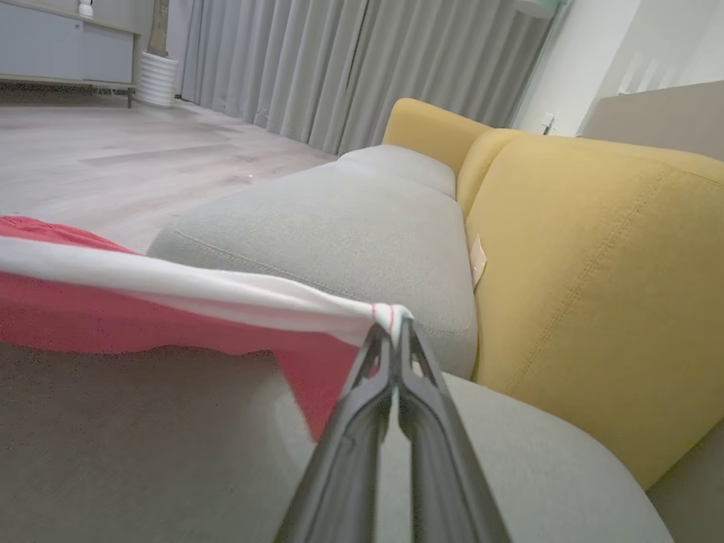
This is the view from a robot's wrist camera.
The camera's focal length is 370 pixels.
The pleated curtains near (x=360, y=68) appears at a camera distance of 11.5 ft.
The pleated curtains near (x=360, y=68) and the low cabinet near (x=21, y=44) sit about 7.8 ft from each other.
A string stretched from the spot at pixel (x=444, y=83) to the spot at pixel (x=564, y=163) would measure 10.4 ft.
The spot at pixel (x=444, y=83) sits 11.2 ft from the camera.
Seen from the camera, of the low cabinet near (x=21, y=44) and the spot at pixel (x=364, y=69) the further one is the spot at pixel (x=364, y=69).
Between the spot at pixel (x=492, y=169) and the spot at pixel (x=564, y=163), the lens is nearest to the spot at pixel (x=564, y=163).
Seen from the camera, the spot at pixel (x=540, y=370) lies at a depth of 1.6 ft.
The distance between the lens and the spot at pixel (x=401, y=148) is 8.6 ft.
